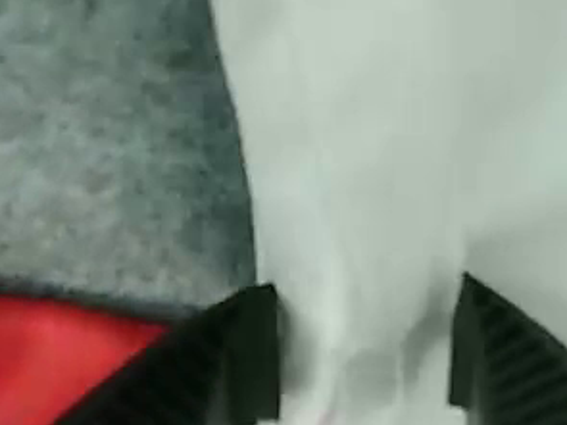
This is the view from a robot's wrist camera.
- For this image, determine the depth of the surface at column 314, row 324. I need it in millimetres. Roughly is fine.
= 123
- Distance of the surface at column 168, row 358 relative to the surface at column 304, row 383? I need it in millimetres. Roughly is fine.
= 25
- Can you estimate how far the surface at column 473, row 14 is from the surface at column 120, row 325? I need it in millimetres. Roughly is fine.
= 67
